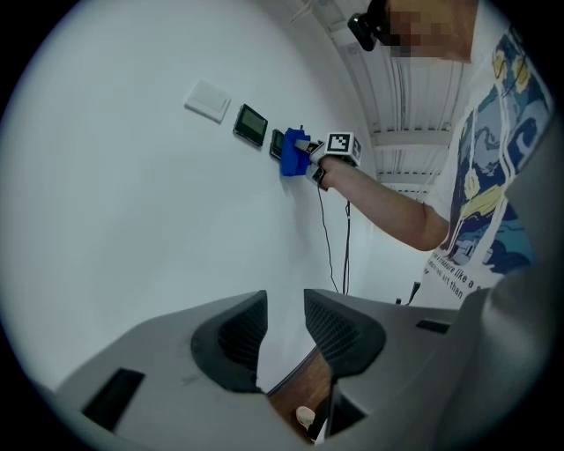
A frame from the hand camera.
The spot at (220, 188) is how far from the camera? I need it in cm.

I'd estimate 26.1 cm.

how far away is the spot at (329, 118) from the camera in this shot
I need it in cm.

I'd estimate 64.1 cm.

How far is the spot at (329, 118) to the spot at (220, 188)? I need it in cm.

Close to 78.7 cm.

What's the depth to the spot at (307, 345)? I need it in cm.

Around 67.8 cm.

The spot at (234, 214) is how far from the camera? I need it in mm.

Somewhere near 291 mm.

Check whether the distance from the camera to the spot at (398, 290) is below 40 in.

no

